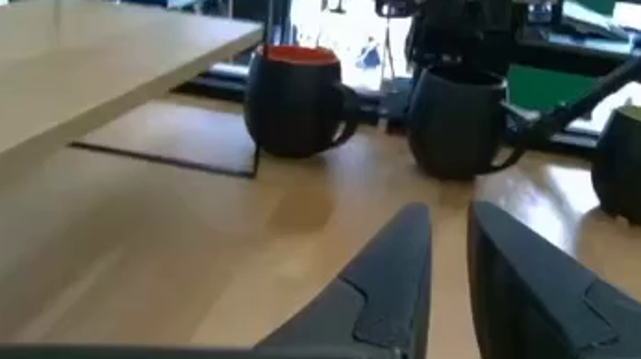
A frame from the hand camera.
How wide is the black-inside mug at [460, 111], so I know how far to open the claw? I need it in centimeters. about 11 cm
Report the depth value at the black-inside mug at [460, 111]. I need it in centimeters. about 60 cm
